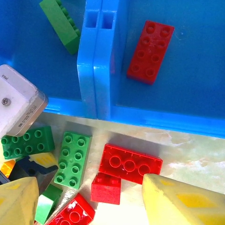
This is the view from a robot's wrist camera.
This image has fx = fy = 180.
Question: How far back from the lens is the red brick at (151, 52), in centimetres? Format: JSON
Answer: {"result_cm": 20.0}

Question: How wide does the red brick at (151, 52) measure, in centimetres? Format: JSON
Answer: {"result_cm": 3.1}

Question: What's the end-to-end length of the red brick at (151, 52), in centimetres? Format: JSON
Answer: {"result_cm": 6.6}

